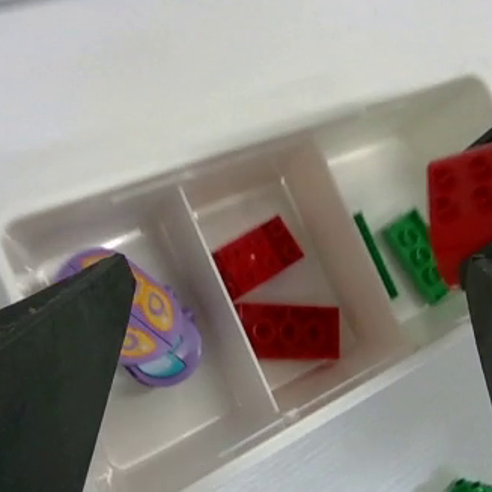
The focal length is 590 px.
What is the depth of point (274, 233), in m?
0.36
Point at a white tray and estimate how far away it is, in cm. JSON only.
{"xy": [172, 443], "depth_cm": 32.5}
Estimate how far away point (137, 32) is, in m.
0.40
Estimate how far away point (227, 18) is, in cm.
42.7
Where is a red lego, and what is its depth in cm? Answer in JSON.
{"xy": [465, 182], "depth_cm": 25.2}
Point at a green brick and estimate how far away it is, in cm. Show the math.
Pixel: (405, 235)
Opposite edges: (398, 220), (443, 295)
Span in the image = sqrt((443 - 398)^2 + (295 - 220)^2) = 87 px
Physical span ≈ 6.2 cm
Distance = focal length * physical span / span in the image = 590 * 6.2 / 87 = 42.0 cm
